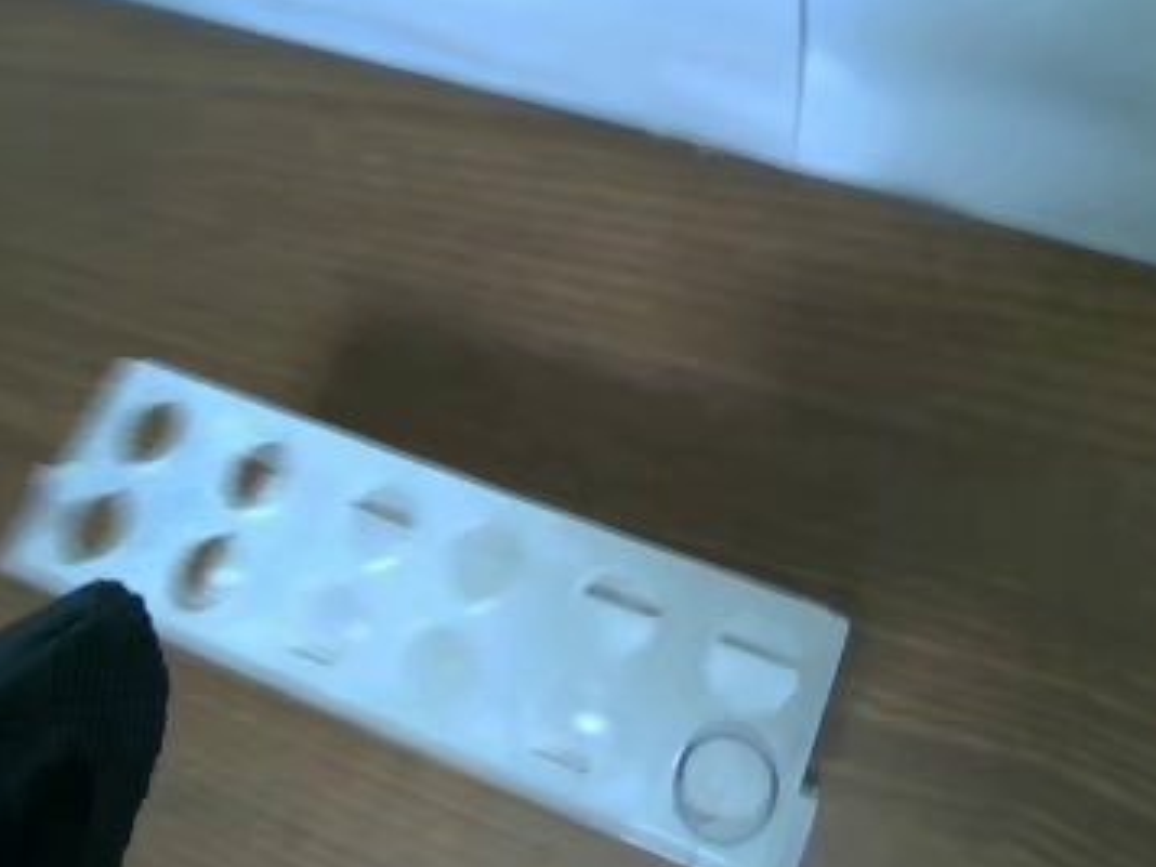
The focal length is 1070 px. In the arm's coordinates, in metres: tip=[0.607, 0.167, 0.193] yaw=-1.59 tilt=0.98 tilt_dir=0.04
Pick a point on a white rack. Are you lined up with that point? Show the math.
White rack: at (446, 628)
Where the gripper would land if lowered vertically: (719, 774)
Offset right in the picture ≈ -0.057 m
Offset up in the picture ≈ 0.026 m
Picture right, in the arm's axes = (cos(yaw), sin(yaw)) = (cos(-1.59), sin(-1.59)) = (-0.019, -1.000)
Picture up, in the arm's axes = (-sin(yaw), cos(yaw)) = (1.000, -0.019)
Move = offset right * picture right + offset up * picture up = -0.057 * (-0.019, -1.000) + 0.026 * (1.000, -0.019) = (0.027, 0.057) m
Target = tip + move = (0.607, 0.167) + (0.027, 0.057) = (0.634, 0.224) m
Distance to move = sqrt(0.027^2 + 0.057^2) = 0.063 m
Lined up (within 0.02 m)? 0.063 >= 0.02, so no
